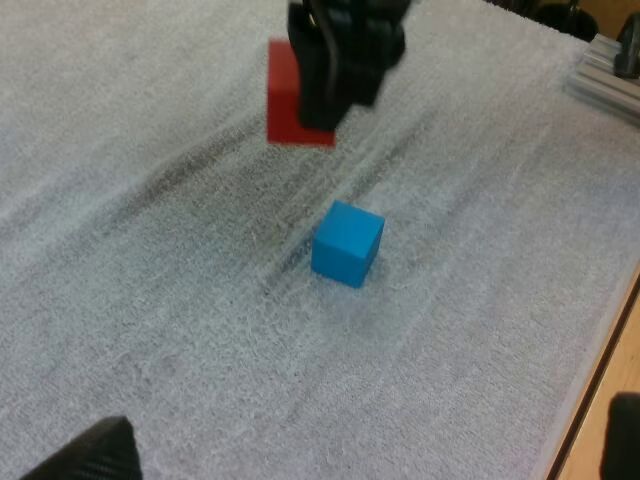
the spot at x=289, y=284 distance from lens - 0.456 meters.
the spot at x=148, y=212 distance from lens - 0.486 meters.
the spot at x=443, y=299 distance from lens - 0.453 meters.
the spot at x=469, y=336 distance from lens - 0.436 meters.
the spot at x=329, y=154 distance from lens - 0.535 meters.
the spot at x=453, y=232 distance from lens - 0.491 meters.
